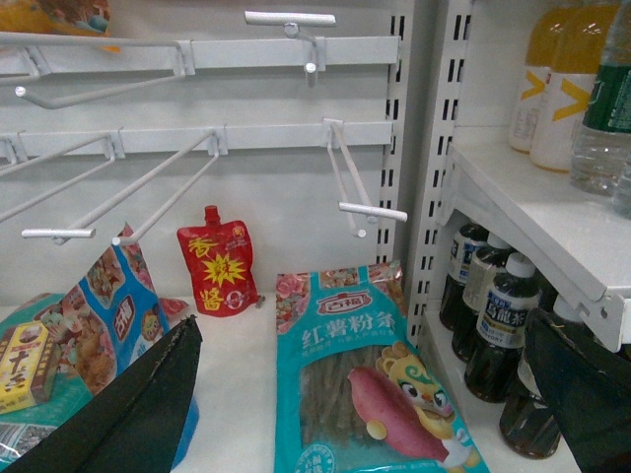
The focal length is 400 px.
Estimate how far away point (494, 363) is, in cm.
48.9
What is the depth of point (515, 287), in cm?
44.6
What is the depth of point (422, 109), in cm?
55.4
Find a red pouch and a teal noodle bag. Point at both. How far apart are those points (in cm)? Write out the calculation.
Red pouch: pixel (219, 269), depth: about 57.2 cm
Teal noodle bag: pixel (365, 385), depth: about 42.5 cm
Difference in the image plane: about 22.7 cm
Depth difference = 57.2 - 42.5 = 14.7 cm
Straight-line distance = sqrt(difference in the image plane^2 + depth difference^2) = sqrt(22.7^2 + 14.7^2) = 27.0 cm
